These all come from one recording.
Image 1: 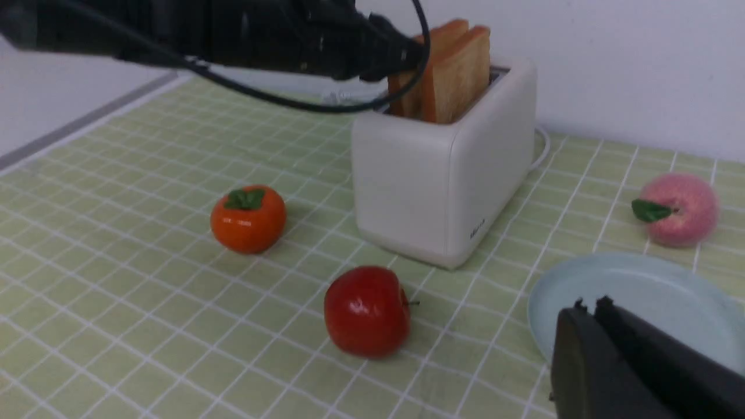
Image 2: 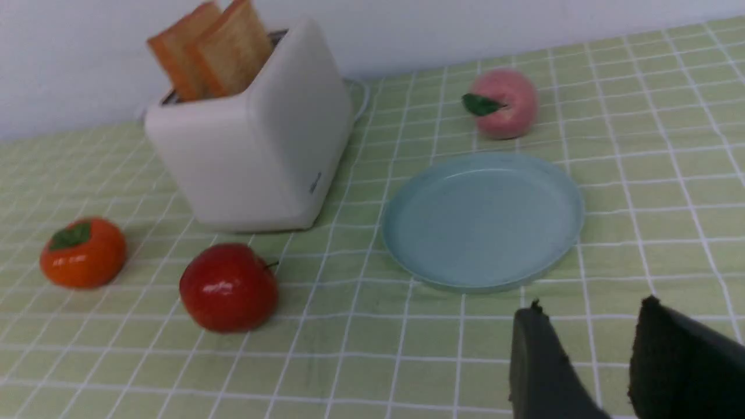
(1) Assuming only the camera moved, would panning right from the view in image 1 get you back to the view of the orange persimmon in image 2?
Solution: yes
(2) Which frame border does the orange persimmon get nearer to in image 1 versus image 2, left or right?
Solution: right
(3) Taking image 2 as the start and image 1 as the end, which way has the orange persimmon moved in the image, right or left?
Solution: right
